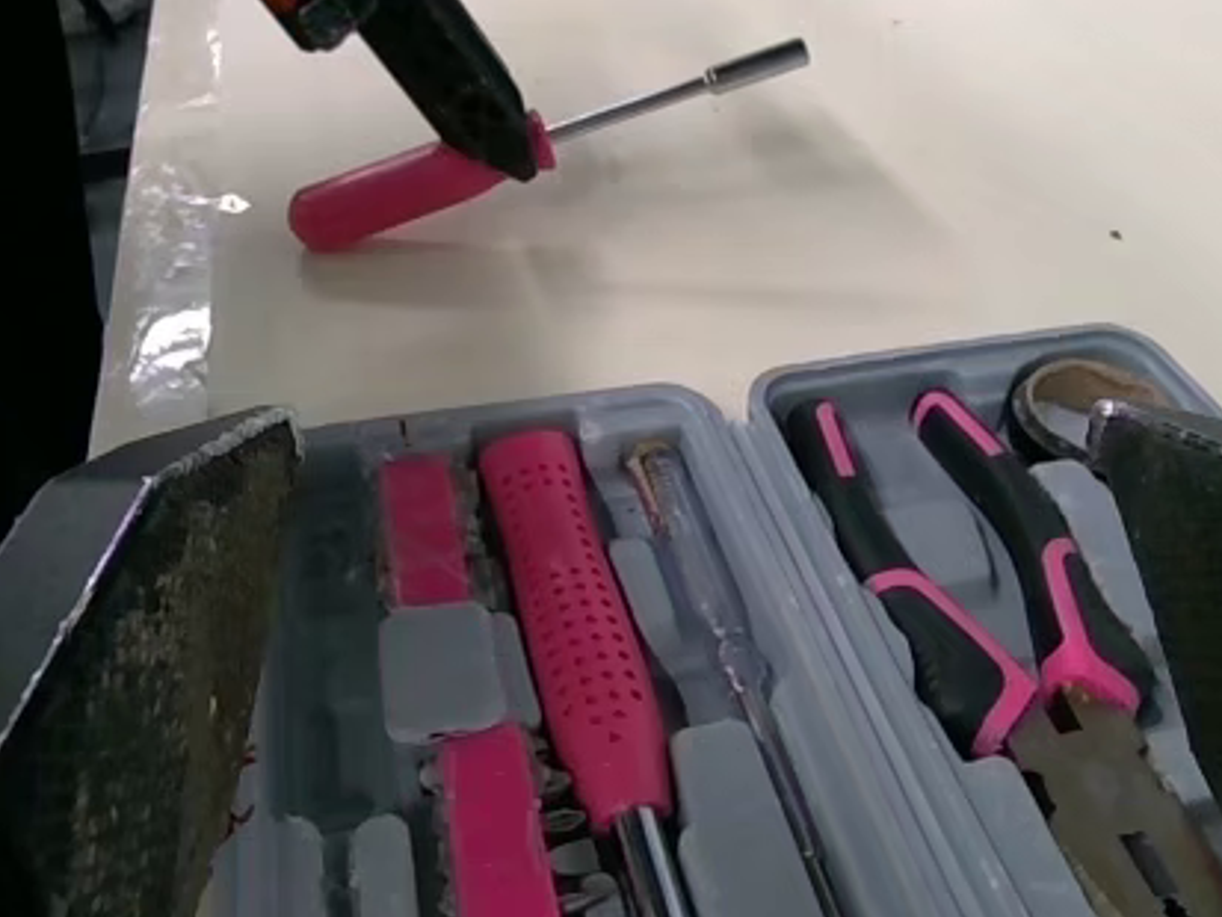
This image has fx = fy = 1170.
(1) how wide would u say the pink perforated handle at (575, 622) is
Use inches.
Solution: 0.9in
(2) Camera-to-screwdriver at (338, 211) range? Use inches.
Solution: 14.1in
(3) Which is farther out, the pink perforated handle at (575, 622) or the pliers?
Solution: the pink perforated handle
